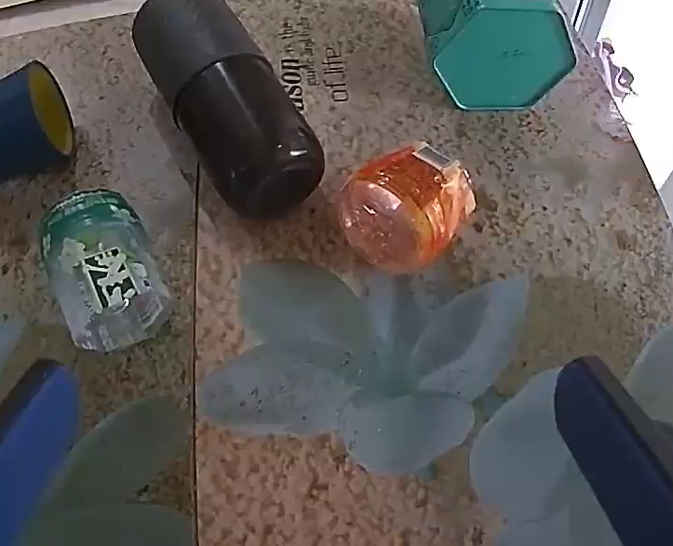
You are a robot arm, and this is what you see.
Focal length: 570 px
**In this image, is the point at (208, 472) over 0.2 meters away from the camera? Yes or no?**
yes

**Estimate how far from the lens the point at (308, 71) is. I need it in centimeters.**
42.7 centimeters

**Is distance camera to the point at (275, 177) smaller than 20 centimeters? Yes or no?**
no

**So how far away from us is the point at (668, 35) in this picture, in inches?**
56.8 inches

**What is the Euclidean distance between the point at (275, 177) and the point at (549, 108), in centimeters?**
23.1 centimeters

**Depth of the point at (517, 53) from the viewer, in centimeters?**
35.4 centimeters

